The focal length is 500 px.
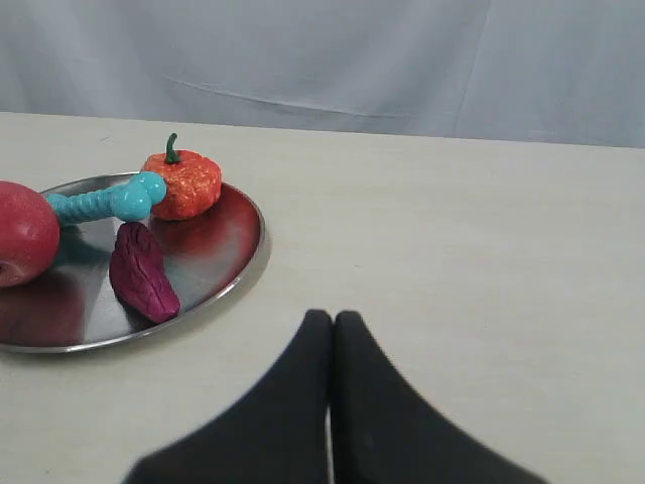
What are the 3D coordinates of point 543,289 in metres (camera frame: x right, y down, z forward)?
(0.185, 0.057, 0.416)

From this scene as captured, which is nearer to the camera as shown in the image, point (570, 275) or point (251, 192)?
point (570, 275)

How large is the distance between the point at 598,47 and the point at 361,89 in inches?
17.93

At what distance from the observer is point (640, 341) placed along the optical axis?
1.209 ft

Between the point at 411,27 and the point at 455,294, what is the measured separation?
2.400 feet

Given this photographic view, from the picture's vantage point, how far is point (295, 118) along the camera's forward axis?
1119mm

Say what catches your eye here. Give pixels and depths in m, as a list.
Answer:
- bone [102,202]: 0.435 m
- plate [237,253]: 0.443 m

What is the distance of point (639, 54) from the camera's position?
0.94 m

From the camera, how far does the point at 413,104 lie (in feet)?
3.51

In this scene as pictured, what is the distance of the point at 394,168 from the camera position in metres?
0.61

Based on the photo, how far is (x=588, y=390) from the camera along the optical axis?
330mm

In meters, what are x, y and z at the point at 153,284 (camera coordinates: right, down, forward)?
(-0.122, 0.046, 0.364)

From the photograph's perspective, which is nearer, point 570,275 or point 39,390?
point 39,390

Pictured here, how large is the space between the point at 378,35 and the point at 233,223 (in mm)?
671

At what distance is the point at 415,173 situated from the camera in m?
0.59

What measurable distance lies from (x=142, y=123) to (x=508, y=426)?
0.62 m

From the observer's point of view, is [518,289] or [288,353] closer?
[288,353]

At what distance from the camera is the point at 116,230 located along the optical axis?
1.571ft
